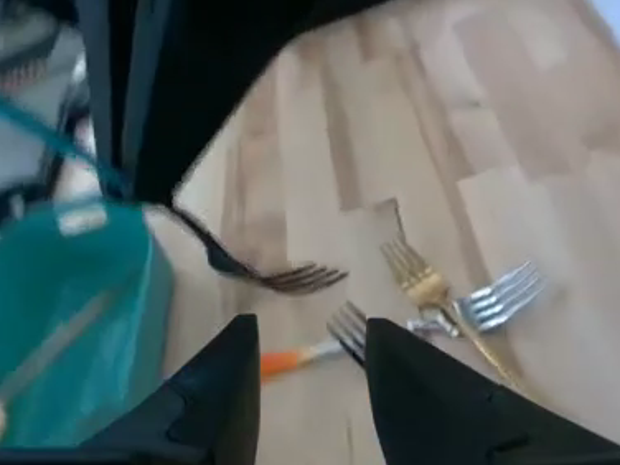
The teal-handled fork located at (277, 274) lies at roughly 16 inches from the camera.
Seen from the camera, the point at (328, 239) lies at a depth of 16 inches.
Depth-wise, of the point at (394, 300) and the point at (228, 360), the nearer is the point at (228, 360).
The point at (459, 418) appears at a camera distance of 3 inches.
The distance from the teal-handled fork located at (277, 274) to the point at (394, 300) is 4 inches.
